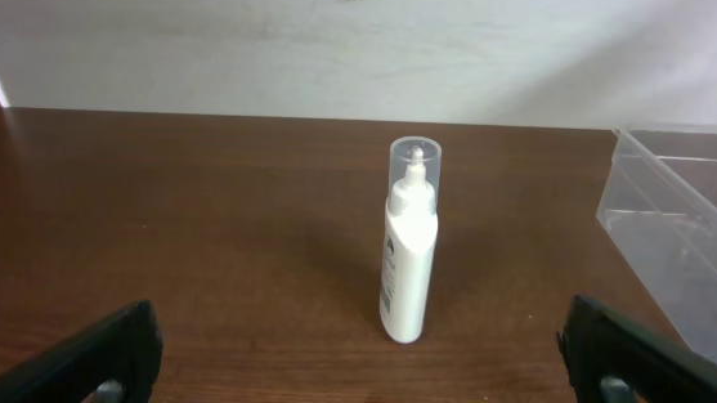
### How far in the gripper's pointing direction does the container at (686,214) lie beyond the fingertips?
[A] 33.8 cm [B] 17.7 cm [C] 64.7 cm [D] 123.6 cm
B

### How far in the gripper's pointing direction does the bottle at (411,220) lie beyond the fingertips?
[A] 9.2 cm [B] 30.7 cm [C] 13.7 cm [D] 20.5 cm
C

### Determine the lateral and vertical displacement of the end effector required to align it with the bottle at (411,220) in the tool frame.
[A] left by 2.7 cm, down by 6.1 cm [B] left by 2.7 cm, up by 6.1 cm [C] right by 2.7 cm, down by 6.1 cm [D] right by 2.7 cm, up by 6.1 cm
C

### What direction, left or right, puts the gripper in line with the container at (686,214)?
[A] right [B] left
A

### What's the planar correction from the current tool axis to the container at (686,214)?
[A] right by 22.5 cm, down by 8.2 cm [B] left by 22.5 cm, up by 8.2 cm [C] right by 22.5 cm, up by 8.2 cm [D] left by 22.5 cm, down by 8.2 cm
A

